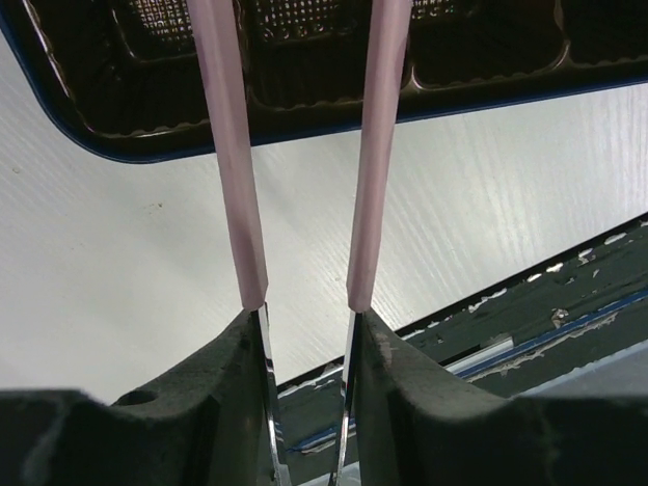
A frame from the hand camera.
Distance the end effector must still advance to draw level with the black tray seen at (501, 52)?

4.3 centimeters.

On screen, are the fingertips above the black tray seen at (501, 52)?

No.

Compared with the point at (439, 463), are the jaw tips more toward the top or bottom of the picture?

Top.

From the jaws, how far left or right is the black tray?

Right: 5.5 centimeters.

